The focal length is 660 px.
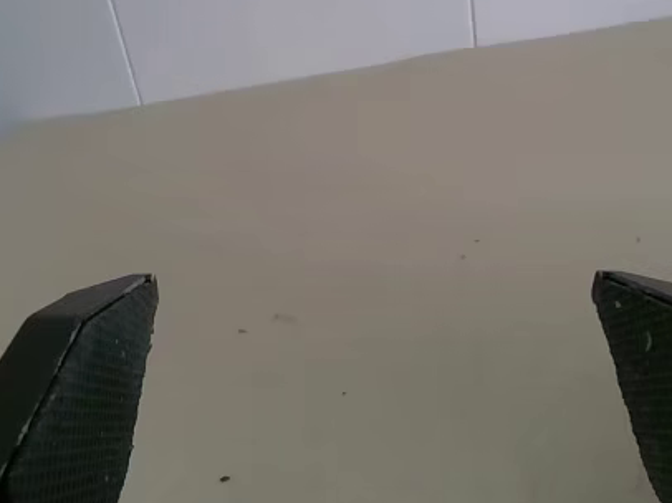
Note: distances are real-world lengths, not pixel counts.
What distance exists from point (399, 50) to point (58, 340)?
2.186 feet

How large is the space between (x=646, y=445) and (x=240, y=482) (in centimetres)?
12.4

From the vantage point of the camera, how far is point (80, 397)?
2.82 inches

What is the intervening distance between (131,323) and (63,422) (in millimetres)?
26

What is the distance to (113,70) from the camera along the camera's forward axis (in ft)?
2.44

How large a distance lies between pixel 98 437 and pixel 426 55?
67.0 centimetres

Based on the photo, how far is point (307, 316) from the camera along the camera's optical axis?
264mm

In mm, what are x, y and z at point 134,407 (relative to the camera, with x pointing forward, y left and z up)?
(94, 29, -23)

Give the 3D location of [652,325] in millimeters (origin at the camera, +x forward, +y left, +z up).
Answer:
(89, -42, -10)

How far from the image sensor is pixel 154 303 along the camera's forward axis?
0.10 meters

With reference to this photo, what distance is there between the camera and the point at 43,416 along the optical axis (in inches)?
2.49

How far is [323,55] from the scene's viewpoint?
0.70 metres

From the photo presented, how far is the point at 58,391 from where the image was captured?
0.217 ft

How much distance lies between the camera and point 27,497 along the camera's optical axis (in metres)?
0.06

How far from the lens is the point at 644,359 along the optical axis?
92 millimetres

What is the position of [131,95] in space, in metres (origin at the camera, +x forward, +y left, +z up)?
(0.752, 0.240, 0.184)
